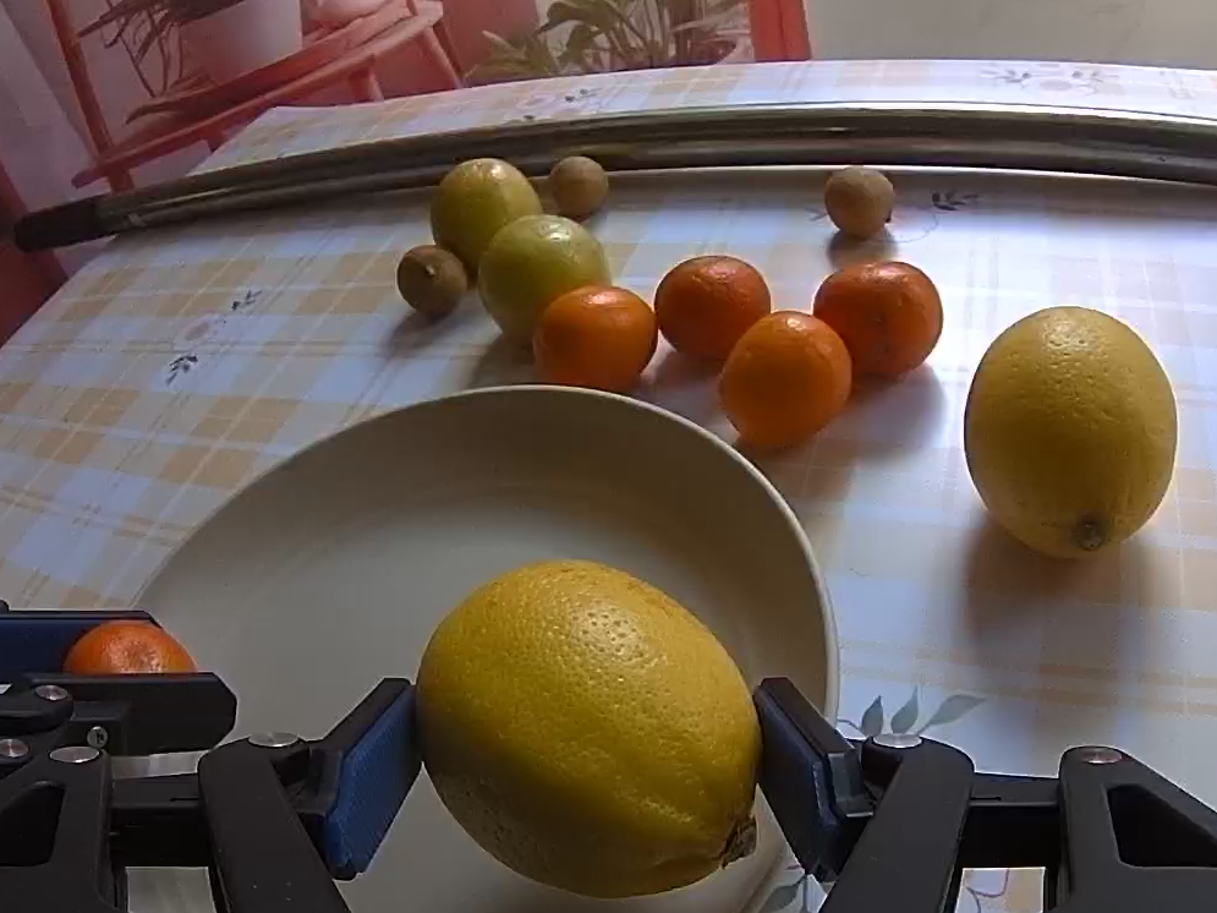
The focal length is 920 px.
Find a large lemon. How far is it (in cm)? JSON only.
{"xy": [588, 730], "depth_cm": 11.5}
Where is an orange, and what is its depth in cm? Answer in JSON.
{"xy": [129, 650], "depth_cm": 20.0}
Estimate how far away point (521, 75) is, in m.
1.04
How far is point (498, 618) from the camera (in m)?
0.13
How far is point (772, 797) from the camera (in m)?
0.12
